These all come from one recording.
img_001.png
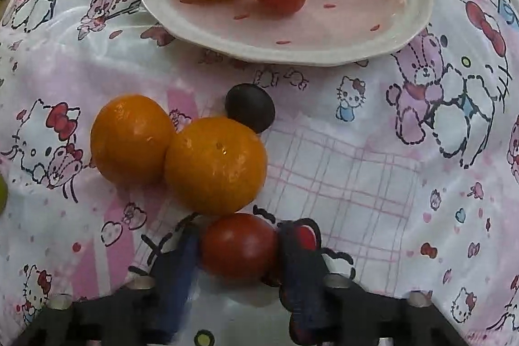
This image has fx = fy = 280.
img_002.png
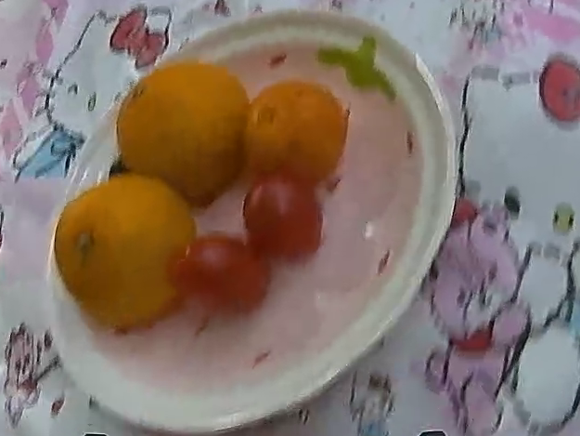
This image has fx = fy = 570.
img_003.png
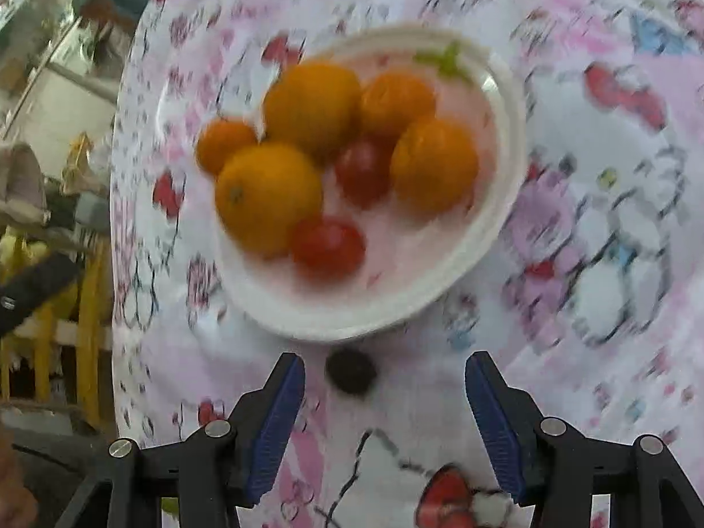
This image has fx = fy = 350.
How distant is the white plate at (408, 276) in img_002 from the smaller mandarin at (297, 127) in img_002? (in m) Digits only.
0.077
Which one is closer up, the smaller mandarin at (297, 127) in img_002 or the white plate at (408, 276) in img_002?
white plate
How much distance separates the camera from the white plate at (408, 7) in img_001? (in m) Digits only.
0.130
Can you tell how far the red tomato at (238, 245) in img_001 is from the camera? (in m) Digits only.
0.101
